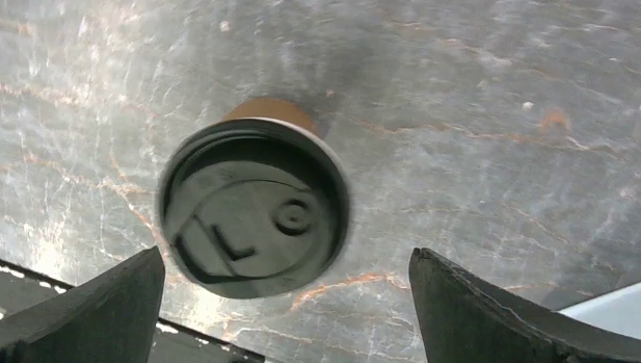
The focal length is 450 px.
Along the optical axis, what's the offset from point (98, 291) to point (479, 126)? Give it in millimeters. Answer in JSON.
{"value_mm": 196}

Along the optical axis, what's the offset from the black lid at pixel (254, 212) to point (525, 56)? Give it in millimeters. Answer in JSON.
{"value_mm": 92}

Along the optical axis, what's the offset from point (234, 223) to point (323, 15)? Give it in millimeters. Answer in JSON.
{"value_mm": 74}

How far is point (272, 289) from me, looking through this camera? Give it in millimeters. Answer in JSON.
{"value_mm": 203}

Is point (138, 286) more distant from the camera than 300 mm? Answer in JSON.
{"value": false}

